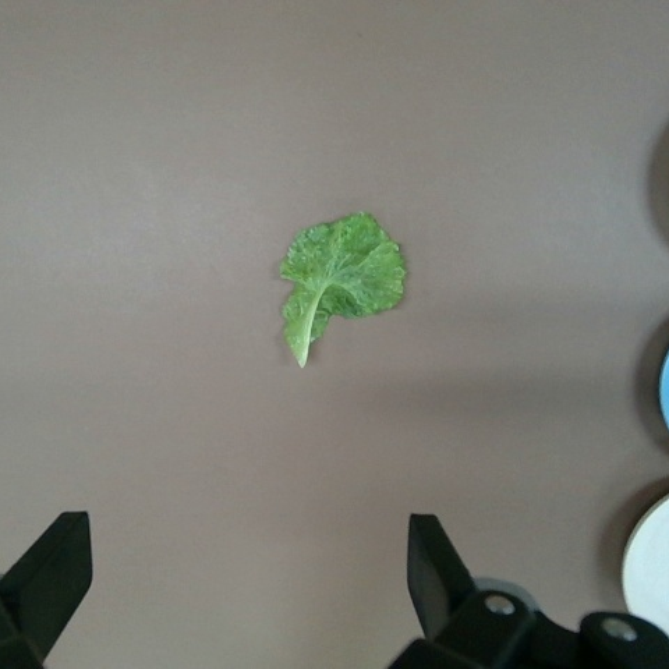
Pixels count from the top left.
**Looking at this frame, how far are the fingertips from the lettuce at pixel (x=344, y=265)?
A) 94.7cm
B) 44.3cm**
B

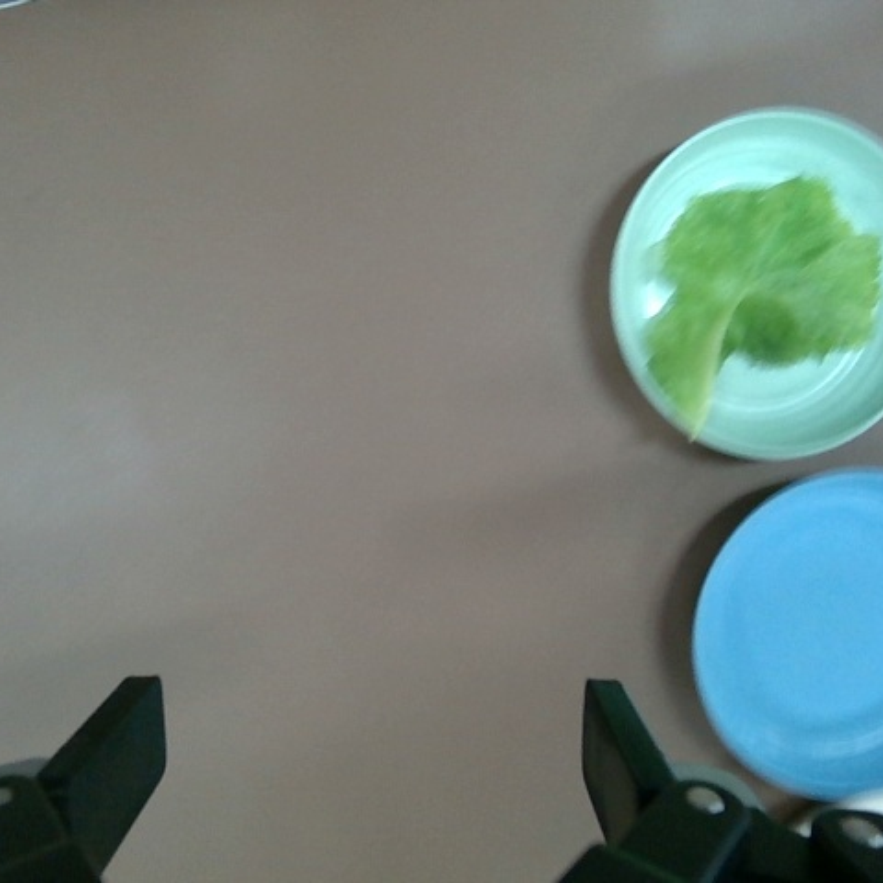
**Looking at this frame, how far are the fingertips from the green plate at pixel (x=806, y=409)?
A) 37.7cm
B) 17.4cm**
A

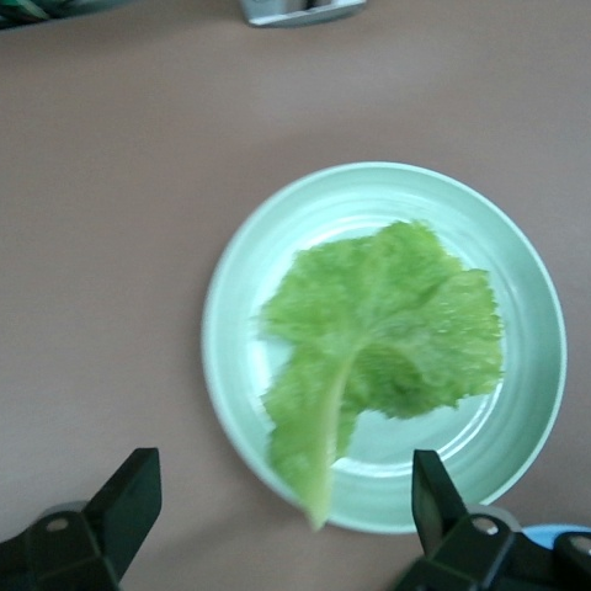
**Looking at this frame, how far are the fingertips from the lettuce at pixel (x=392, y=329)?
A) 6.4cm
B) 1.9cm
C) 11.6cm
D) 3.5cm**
C

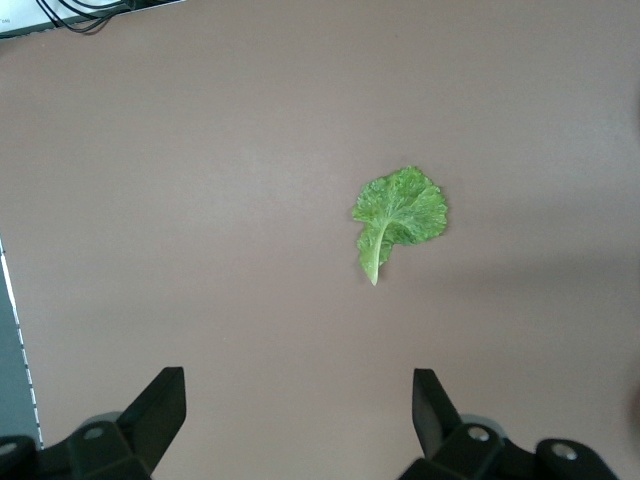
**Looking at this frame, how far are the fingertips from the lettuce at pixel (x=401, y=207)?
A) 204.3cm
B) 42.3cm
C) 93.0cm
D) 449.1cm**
B

